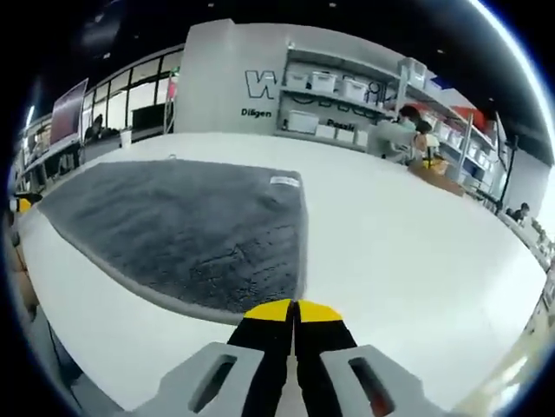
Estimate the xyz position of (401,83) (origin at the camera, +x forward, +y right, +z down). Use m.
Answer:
(1.513, 1.447, -1.673)

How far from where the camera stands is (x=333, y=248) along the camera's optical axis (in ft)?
0.64

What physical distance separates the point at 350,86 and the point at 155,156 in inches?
83.85

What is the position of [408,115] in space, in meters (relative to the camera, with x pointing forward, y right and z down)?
(1.115, 1.018, -0.841)

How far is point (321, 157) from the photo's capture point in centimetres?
64.2

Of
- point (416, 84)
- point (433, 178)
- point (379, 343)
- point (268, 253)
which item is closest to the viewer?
point (379, 343)

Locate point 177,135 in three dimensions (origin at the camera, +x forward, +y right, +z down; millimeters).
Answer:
(988, -739, -549)

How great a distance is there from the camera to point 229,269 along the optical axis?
0.14m

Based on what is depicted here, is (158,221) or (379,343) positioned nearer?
(379,343)

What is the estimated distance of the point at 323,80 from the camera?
163.6 centimetres

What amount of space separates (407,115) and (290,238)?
5.310 ft

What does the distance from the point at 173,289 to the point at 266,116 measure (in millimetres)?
2807

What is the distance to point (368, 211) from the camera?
0.29 meters

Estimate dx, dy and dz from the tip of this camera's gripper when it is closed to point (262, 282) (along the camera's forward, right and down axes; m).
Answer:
(0.005, -0.030, -0.005)

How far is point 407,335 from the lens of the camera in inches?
3.97

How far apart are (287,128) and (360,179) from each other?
6.679ft

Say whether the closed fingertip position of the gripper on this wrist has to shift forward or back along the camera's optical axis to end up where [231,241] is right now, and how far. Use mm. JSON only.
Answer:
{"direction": "forward", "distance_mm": 40}

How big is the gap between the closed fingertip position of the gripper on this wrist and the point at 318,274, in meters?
0.04

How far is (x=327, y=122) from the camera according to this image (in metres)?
2.45

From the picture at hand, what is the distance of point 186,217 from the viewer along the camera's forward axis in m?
0.19

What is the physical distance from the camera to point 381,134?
3.975 ft

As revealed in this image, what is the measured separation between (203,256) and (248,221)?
0.07 m

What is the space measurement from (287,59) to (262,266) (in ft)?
9.53

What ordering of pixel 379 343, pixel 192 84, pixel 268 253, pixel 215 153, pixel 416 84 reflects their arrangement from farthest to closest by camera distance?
pixel 192 84 > pixel 416 84 > pixel 215 153 > pixel 268 253 > pixel 379 343

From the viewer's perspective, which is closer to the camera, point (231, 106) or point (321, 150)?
point (321, 150)

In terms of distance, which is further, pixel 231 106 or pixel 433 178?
pixel 231 106

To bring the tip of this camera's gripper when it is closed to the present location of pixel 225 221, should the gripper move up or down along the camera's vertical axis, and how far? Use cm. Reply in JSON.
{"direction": "up", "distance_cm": 5.0}
